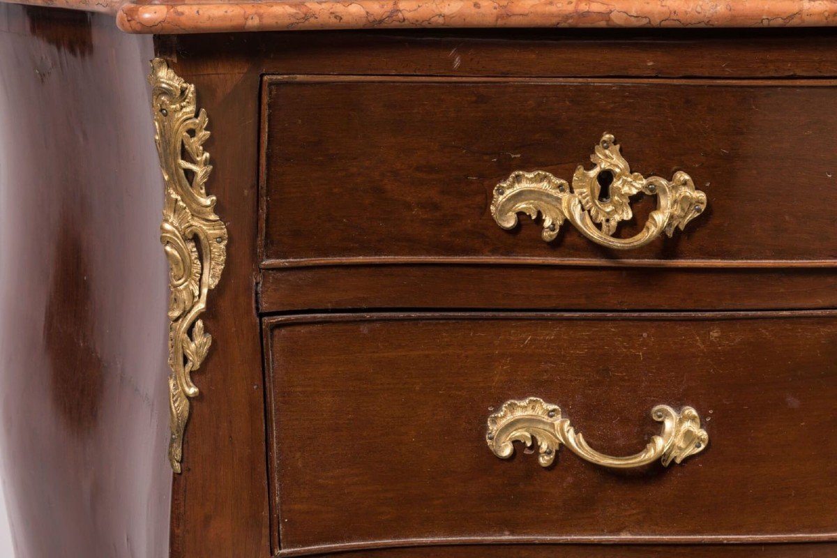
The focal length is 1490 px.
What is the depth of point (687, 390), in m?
1.052
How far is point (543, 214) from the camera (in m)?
0.992
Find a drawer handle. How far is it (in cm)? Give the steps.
Position in the image: (561, 432)
Edge pixels: (489, 429), (708, 441)
Size in the image = √((708 − 489)² + (441 − 429)²) = 219 px
Actual size ≈ 15.4 cm
Depth = focal length × actual size ÷ size in the image = 1490 × 15.4 ÷ 219 = 104.8 cm
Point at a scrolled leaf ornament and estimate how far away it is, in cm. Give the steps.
Position in the image: (185, 238)
Edge pixels: (164, 61), (178, 469)
Size in the image = √((178 − 164)² + (469 − 61)²) = 408 px
Actual size ≈ 26.7 cm
Depth = focal length × actual size ÷ size in the image = 1490 × 26.7 ÷ 408 = 97.5 cm
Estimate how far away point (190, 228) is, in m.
0.970
